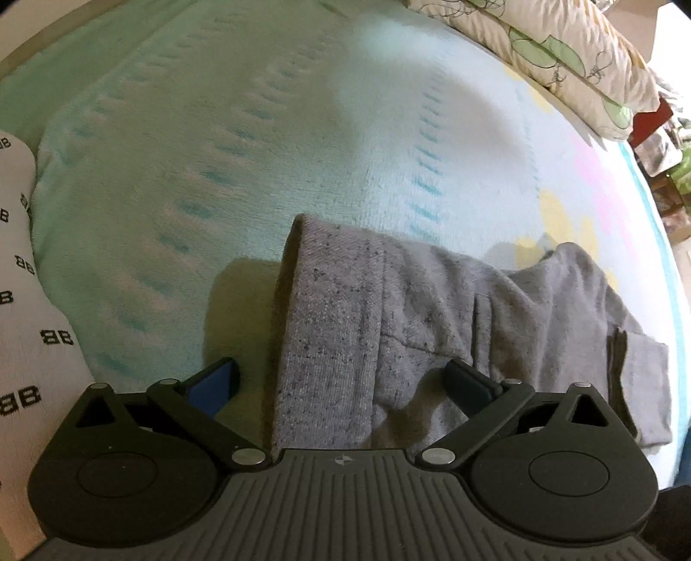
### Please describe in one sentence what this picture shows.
The picture shows a grey fabric item lying on a pale green and white patterned cloth surface, viewed from above a black two-fingered gripper.

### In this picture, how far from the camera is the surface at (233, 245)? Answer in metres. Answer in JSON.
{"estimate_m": 0.164}

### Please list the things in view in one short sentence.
In view are a black gripper, a grey fabric item, a patterned sheet, a cream cushion-like item with a leaf print, and a pale fabric with black lettering.

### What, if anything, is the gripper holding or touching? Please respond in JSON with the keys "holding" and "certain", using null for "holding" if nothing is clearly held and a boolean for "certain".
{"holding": null, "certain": false}

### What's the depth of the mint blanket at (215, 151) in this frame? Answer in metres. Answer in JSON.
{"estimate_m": 0.181}

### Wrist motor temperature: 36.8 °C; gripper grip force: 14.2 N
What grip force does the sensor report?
14.2 N

